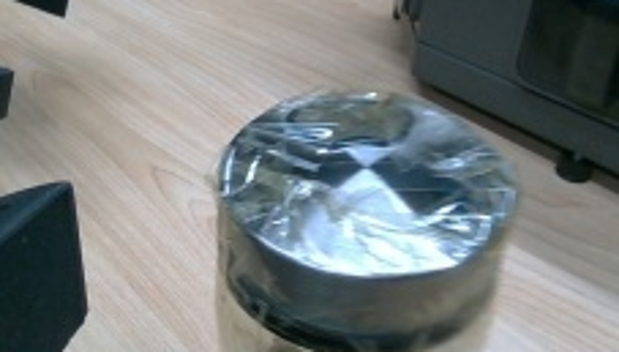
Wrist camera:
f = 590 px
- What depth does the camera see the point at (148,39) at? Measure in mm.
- Approx. 363 mm
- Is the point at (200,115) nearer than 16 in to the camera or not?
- Yes
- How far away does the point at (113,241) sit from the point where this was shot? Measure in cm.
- Approx. 22.4 cm
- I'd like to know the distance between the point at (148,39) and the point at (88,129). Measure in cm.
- Approx. 10.0 cm
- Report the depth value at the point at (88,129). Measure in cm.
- Approx. 28.4 cm
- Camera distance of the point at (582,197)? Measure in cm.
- Approx. 23.8 cm
